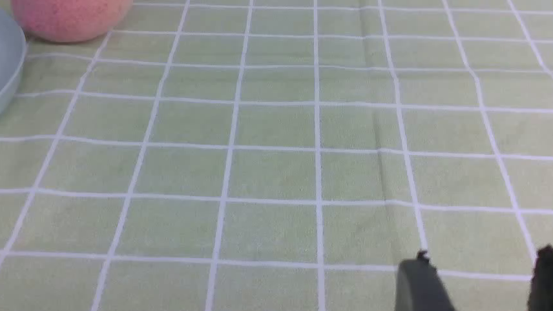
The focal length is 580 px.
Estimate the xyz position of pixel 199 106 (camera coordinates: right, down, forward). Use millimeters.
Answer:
(-46, -29, 351)

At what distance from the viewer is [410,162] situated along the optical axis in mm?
313

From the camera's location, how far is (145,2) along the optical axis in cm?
44.8

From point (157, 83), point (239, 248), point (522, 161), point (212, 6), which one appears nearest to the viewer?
point (239, 248)

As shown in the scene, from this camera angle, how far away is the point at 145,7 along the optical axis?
1.448ft

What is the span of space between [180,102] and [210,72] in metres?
0.035

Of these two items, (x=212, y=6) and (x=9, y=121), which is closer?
(x=9, y=121)

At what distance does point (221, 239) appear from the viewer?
0.903 ft

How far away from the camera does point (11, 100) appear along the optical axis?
1.138 feet

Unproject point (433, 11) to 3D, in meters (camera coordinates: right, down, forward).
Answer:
(0.113, -0.105, 0.431)

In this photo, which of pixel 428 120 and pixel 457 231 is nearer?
pixel 457 231

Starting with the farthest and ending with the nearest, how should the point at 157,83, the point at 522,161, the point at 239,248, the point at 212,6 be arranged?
the point at 212,6 > the point at 157,83 > the point at 522,161 > the point at 239,248

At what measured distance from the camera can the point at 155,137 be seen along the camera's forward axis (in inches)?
13.00

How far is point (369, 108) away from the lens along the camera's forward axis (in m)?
0.348

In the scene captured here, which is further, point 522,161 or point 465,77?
point 465,77

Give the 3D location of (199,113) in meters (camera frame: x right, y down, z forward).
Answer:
(-0.046, -0.025, 0.345)

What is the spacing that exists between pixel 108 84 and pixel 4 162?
0.270 feet

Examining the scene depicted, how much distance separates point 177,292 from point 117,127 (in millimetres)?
122

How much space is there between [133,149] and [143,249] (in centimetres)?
7.2

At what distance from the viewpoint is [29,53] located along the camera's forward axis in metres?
0.392

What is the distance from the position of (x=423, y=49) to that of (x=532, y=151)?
4.29 inches

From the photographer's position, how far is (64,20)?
0.370 metres

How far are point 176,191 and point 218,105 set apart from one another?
7.4 cm
